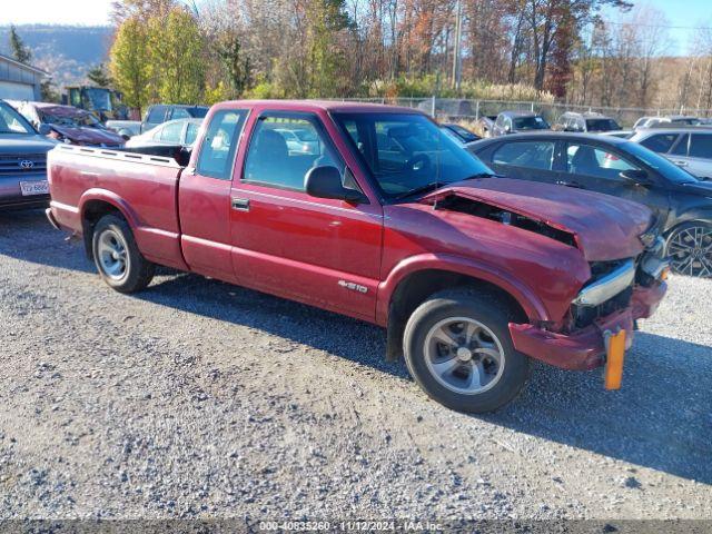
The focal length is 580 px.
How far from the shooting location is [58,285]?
19.5 feet

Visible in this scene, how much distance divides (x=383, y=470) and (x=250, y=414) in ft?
3.10

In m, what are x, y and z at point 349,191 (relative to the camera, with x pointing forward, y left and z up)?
(3.86, 0.04, 0.50)

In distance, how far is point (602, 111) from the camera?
3081cm

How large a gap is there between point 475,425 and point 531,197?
1486 millimetres

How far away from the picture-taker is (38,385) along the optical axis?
3871 millimetres

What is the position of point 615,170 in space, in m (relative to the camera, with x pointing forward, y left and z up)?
(7.20, -3.22, 1.19)

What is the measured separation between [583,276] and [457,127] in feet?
55.4

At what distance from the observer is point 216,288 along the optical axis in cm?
596

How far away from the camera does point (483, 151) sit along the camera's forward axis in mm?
8172

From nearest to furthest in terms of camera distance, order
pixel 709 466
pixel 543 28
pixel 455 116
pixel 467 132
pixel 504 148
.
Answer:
pixel 709 466 < pixel 504 148 < pixel 467 132 < pixel 455 116 < pixel 543 28

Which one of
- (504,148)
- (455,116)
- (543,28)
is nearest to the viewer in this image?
(504,148)

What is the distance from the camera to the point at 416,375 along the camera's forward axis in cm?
379

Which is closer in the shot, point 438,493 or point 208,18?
point 438,493

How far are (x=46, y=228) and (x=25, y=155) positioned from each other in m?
1.11

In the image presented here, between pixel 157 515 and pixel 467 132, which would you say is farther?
pixel 467 132

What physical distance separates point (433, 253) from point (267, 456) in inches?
60.3

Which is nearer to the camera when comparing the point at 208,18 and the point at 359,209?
the point at 359,209

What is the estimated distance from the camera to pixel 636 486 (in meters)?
2.99

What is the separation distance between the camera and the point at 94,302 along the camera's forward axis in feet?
18.0

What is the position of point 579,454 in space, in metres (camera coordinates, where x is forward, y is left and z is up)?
(3.27, -1.26, -1.06)

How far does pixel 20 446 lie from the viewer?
10.5 feet

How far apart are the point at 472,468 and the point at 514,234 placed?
4.41 feet
